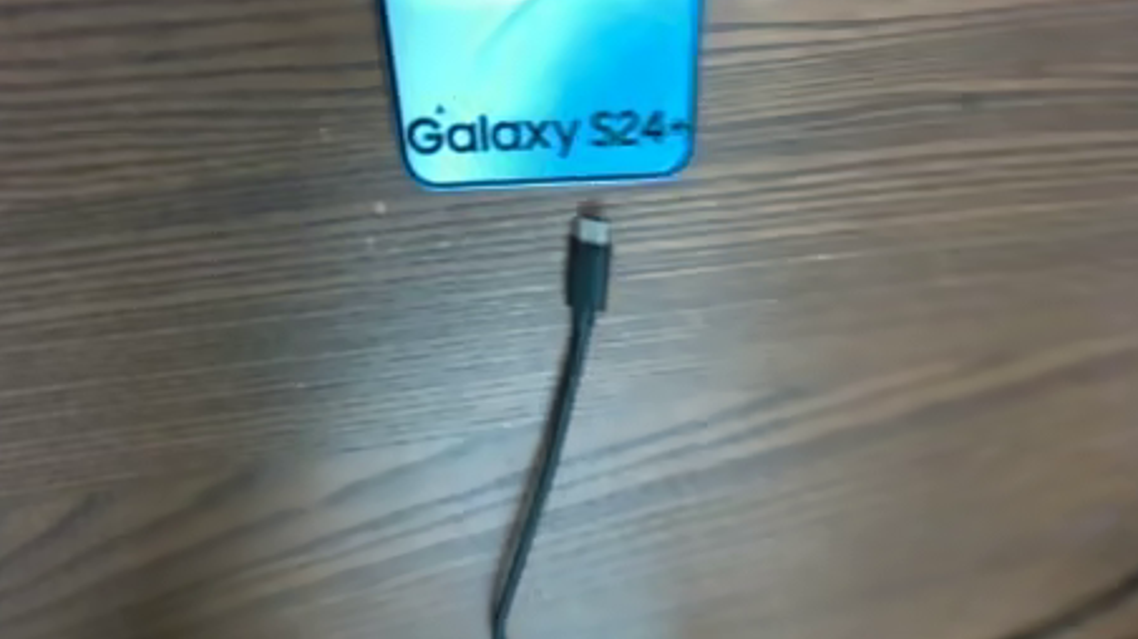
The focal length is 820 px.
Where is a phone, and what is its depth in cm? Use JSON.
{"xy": [542, 76], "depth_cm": 19.5}
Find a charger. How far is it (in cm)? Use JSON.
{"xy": [590, 260], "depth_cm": 22.9}
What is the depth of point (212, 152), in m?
0.200
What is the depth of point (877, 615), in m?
0.357
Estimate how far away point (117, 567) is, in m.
0.274
